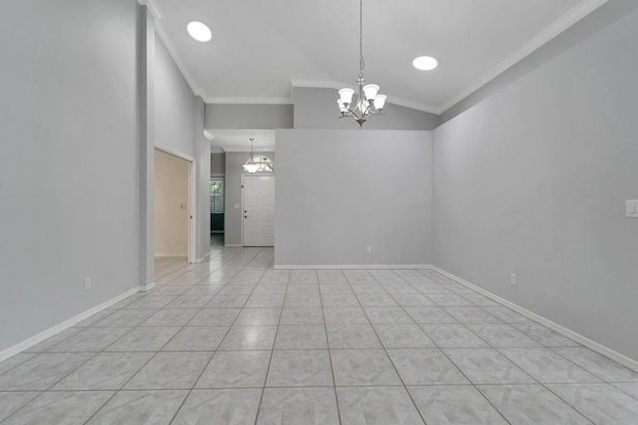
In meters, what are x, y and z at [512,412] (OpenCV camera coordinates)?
(1.07, 1.10, 1.52)

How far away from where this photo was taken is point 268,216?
28.1 feet

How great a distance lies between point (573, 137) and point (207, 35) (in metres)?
4.96

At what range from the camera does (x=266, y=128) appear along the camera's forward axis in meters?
6.06

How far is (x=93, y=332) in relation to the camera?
96.6 inches

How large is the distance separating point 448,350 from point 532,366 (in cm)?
54

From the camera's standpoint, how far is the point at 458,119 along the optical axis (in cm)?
416

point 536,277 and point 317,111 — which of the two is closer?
point 536,277

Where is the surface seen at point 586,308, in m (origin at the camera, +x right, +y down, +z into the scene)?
(2.23, 0.80, 2.30)

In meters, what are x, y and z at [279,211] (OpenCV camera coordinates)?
(-0.74, -0.02, 5.01)

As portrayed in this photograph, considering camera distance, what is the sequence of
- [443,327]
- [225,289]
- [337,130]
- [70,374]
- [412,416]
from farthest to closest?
[337,130], [225,289], [443,327], [70,374], [412,416]

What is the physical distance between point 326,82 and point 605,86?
13.7 feet

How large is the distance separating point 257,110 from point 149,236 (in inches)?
145

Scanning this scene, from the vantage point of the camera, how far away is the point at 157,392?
1652mm

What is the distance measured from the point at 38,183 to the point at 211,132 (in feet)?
14.3

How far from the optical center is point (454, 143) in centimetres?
428

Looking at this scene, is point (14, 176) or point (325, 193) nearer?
point (14, 176)

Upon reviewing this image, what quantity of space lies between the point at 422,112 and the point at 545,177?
11.2 ft

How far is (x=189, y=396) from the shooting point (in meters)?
1.62

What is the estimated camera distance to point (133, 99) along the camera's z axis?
3.47 meters

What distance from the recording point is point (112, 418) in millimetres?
1442

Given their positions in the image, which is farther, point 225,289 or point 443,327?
point 225,289

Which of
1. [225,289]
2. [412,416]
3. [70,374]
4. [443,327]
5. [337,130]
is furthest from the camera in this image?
[337,130]
